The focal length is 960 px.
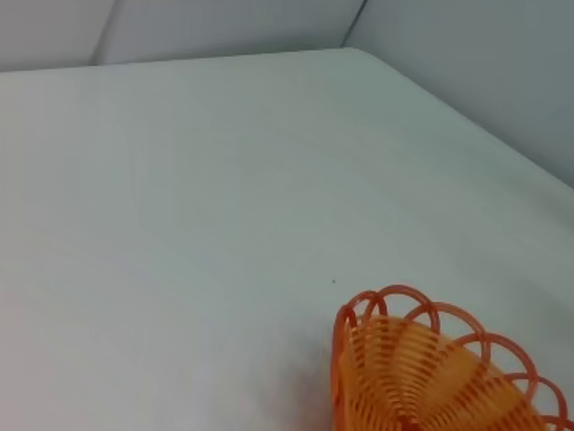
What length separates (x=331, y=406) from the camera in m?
0.441

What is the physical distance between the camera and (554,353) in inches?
23.04

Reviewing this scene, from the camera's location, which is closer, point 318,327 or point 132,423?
point 132,423

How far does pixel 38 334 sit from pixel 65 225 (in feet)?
0.277

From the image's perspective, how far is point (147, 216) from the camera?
0.510 meters

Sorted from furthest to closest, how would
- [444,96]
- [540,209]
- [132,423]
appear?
[444,96], [540,209], [132,423]

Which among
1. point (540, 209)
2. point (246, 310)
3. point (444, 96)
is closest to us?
point (246, 310)

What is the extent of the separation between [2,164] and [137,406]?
0.551 feet

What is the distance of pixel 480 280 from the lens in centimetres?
62.6

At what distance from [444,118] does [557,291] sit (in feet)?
0.885

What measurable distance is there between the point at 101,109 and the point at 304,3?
29.3 centimetres

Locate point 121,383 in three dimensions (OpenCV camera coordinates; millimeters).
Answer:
(-67, 68, 393)

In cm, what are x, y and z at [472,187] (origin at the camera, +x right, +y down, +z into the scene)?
(14.9, -2.2, 76.5)

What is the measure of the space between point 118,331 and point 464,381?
6.21 inches

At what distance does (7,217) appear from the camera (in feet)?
1.488

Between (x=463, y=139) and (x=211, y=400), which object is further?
(x=463, y=139)

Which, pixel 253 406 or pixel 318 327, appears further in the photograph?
pixel 318 327

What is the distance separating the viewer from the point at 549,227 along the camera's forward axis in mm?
765

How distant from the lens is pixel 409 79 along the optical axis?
3.106 feet

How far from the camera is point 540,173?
0.874 m

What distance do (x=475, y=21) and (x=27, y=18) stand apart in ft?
1.569

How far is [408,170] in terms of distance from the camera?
0.736m

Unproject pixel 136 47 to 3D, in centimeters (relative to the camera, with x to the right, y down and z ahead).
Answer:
(-10.4, -11.6, 66.3)
